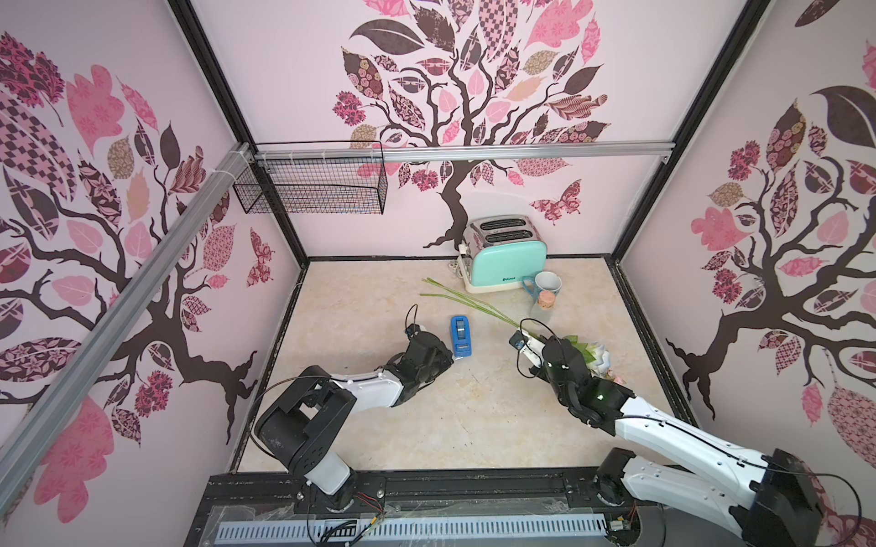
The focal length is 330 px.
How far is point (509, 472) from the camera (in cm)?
78.6
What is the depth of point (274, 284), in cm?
107.6
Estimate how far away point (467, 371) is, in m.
0.944
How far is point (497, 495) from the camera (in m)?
0.761
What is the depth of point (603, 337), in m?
1.022
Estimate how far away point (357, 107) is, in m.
0.862
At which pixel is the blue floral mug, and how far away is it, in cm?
(549, 281), 105.8 cm
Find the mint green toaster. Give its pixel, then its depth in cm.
(497, 252), 100.4 cm
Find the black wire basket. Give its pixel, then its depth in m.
(300, 179), 0.963 m
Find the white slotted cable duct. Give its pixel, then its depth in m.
(573, 523), 0.718 m
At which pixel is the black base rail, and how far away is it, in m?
(564, 492), 0.754 m
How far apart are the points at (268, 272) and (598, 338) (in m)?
1.057
